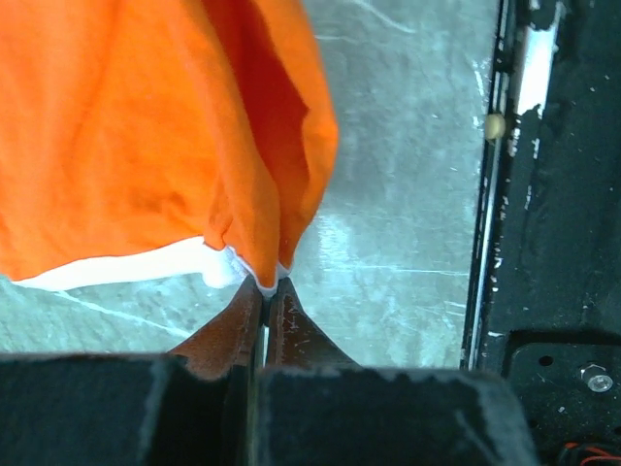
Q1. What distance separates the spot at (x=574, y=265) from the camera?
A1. 0.189 m

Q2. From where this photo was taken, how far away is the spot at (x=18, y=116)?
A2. 0.173 m

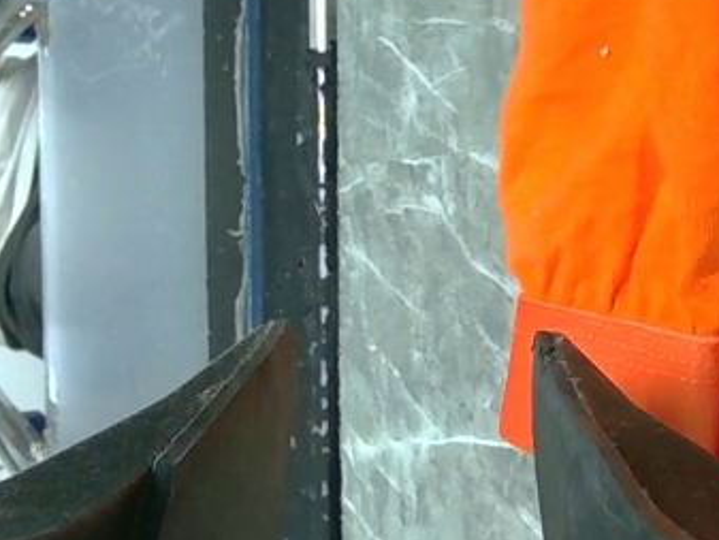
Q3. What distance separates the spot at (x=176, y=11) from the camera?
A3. 0.475 m

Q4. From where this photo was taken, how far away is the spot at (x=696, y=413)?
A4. 0.151 m

